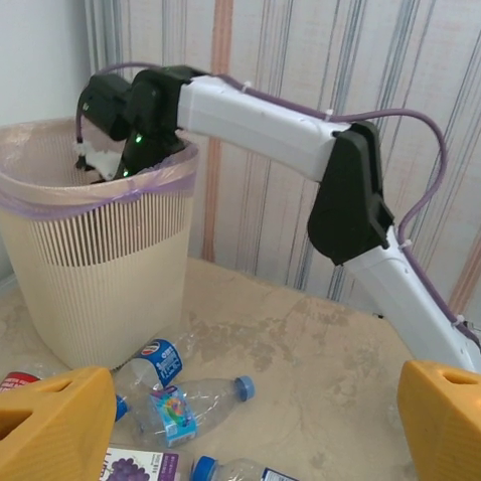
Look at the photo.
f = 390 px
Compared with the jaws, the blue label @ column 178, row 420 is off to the left.
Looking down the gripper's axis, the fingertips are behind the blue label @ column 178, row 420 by 248mm.
